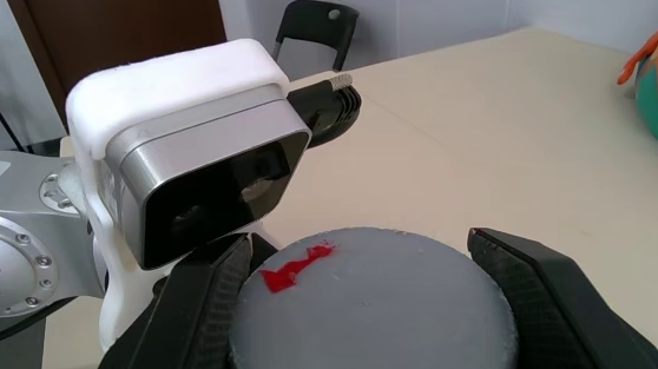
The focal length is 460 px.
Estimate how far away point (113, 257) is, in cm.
12.9
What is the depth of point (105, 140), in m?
0.092
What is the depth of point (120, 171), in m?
0.092
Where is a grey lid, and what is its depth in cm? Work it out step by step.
Location: (376, 362)
Opposite edges: (231, 347), (515, 355)
Size in the image = sqrt((515 - 231)**2 + (355 - 347)**2) = 284 px
Physical size ~ 4.4 cm
Depth = focal length * physical size / size in the image = 460 * 4.4 / 284 = 7.1 cm
